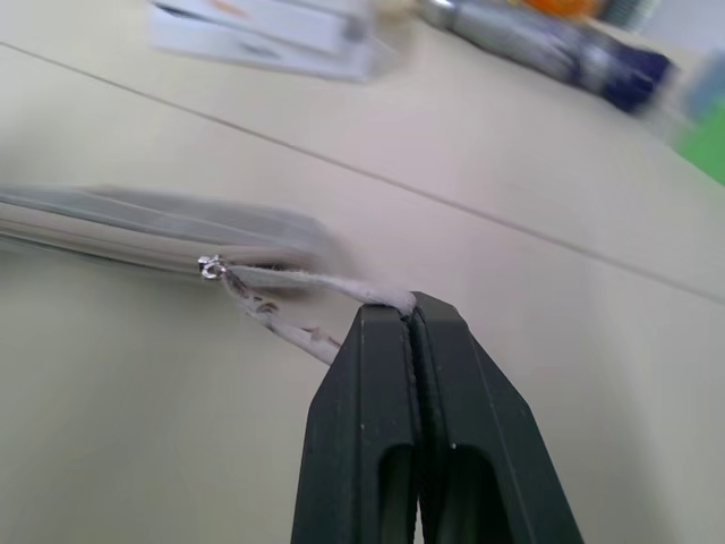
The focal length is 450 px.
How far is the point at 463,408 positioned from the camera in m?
0.06

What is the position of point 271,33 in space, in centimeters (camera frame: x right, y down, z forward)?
(-6.8, -18.7, 34.9)

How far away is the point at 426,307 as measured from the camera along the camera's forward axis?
0.269 feet

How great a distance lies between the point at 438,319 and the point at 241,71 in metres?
0.35

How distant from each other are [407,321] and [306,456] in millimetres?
32

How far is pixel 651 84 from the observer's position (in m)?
0.40

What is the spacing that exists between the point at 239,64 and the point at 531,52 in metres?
0.27

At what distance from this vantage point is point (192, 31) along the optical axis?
35.5cm

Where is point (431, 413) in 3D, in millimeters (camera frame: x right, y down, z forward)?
(10, 20, 62)

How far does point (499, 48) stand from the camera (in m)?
0.44

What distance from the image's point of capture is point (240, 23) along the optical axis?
1.139 feet

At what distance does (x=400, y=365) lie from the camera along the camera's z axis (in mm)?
67

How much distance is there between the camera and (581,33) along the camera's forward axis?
40.9cm

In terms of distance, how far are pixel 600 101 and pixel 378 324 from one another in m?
0.46

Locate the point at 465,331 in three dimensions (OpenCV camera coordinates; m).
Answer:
(0.018, 0.010, 0.075)

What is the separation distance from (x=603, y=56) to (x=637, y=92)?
0.05m

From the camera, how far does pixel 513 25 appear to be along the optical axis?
1.386 feet

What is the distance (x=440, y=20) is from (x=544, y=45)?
10.6 centimetres
